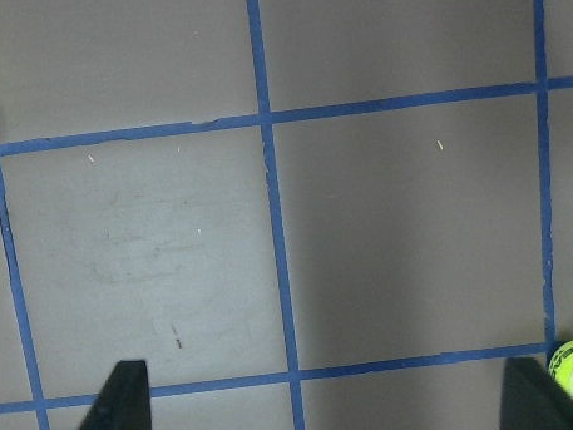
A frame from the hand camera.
The z-distance from the camera to pixel (139,386) is 13.4 cm.
The real-world distance between pixel (465,419) and pixel (202,74) is approximately 40.1 cm.
Pixel (223,306) appears at a camera distance of 53.4 cm.
The z-distance from the camera to pixel (512,103) is 51.1 cm.
